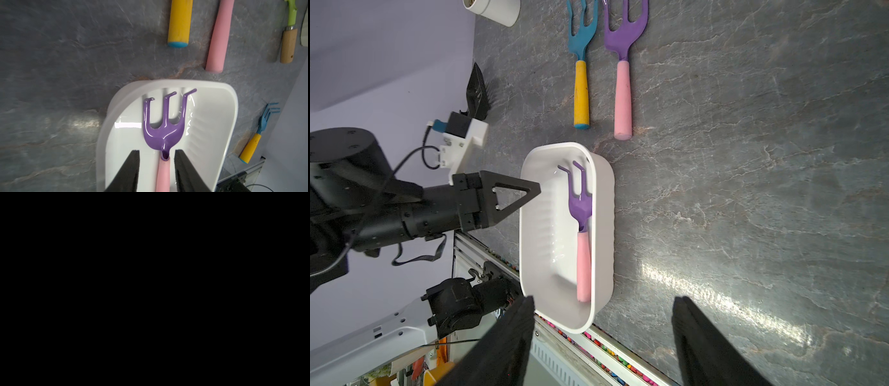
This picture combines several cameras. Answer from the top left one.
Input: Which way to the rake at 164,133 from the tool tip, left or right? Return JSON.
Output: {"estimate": "right"}
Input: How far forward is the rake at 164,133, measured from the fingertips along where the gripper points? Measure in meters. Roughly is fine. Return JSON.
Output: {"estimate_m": 0.06}
